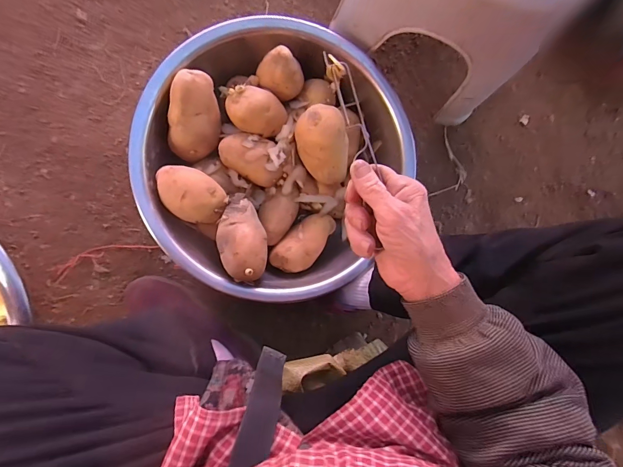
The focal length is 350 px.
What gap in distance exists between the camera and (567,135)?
696mm

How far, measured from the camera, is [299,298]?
0.489 metres

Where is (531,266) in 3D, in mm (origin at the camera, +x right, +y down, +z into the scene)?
(219, 33, 350)

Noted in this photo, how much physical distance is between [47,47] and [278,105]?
1.289 feet

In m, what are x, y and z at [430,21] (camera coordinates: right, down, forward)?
(0.148, -0.264, 0.435)

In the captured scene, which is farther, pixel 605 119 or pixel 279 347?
pixel 605 119

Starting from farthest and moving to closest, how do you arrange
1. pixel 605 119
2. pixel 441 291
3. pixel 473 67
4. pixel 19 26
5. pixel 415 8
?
1. pixel 605 119
2. pixel 19 26
3. pixel 473 67
4. pixel 415 8
5. pixel 441 291

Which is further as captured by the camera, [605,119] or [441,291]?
[605,119]

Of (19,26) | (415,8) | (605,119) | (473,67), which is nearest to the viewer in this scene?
(415,8)

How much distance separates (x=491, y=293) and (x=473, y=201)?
34.7 centimetres

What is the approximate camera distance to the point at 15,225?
0.562 m

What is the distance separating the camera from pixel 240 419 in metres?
0.317

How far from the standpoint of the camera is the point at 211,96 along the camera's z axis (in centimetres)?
48.1

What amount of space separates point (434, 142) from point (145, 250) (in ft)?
1.818

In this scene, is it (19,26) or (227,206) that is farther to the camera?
(19,26)

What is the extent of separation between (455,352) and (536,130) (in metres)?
0.601

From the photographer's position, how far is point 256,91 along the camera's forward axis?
48.6cm

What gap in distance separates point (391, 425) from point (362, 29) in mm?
495

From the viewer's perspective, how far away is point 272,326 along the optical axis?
2.035 feet

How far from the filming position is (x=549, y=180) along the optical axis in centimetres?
69.4

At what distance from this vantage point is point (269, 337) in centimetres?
61.2

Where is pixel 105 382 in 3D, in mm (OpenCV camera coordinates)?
(-186, 135, 317)

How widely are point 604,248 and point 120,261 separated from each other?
63.7 cm
